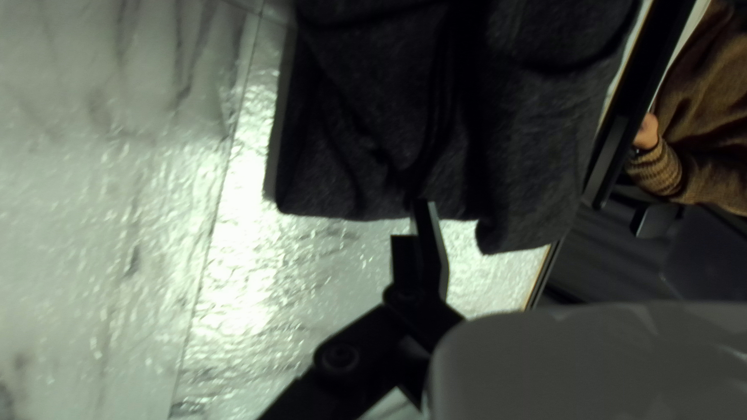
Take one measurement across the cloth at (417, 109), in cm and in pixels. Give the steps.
Physical size ≈ 15.0 cm
Endpoints: (288, 94), (595, 130)
Apparent size = sqrt((595 - 288)^2 + (130 - 94)^2) = 309 px
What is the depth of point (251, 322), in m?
0.224
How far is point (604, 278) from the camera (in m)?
1.639
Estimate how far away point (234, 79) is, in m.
0.173
